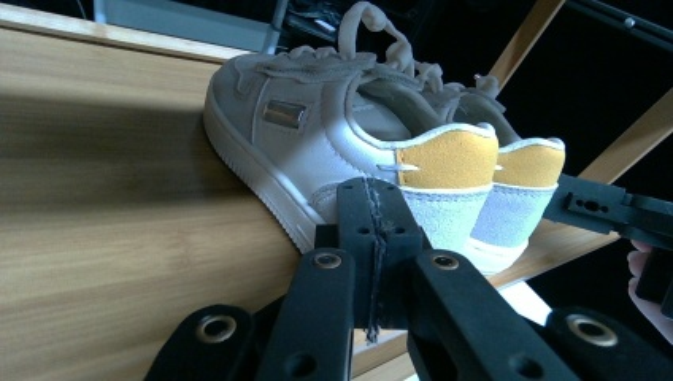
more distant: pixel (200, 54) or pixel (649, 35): pixel (649, 35)
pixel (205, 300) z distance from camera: 0.11 m
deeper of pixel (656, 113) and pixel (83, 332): pixel (656, 113)
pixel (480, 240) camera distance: 0.16 m
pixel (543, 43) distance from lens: 1.01 m
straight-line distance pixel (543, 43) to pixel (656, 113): 0.92 m
